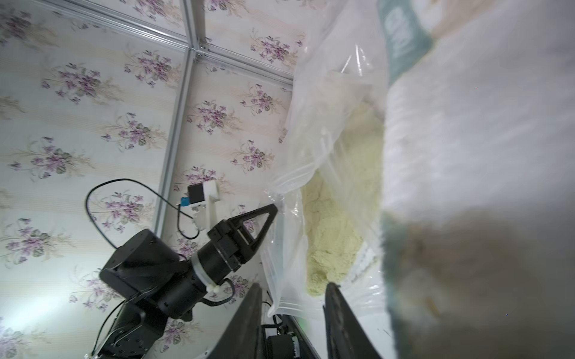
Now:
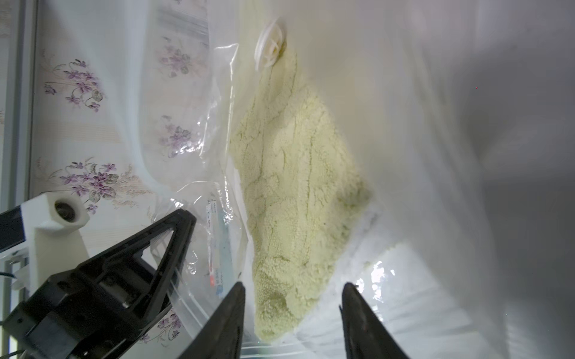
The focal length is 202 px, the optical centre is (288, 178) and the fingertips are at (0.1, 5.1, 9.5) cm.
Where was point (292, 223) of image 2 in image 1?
[336, 232]
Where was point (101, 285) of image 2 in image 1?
[238, 231]
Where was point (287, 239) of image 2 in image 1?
[331, 241]
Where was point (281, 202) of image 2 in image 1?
[330, 217]
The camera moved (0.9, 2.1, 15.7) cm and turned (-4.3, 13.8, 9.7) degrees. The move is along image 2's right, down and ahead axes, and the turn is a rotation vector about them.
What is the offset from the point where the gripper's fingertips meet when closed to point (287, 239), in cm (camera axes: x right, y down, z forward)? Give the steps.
Same point in image 1: (331, 241)
Lens distortion: small, but non-square pixels can throw off triangulation
Estimated depth ~ 17.2 cm
Right of the camera ~ -0.1 cm
Down from the camera ~ 4.8 cm
From the fingertips = (right, down, depth) - fingertips = (-0.1, 4.8, 17.2) - (0.1, 5.1, 9.5) = (-0.2, -0.3, 7.7) cm
Between the fingers? no
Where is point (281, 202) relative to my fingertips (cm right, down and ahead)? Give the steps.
Same point in image 1: (330, 217)
Lens distortion: small
With the camera's turn undone = (330, 217) rotated by (4.3, -13.8, -9.7) degrees = (285, 197)
Parallax in y = 197 - 202 = -5 px, too small to triangulate
Estimated depth ~ 18.1 cm
Right of the camera ~ -0.6 cm
Down from the camera ~ 2.0 cm
From the fingertips = (right, down, depth) - fingertips = (-0.6, 2.0, 18.1) - (0.1, 5.1, 9.5) = (-0.7, -3.1, 8.6) cm
Between the fingers? no
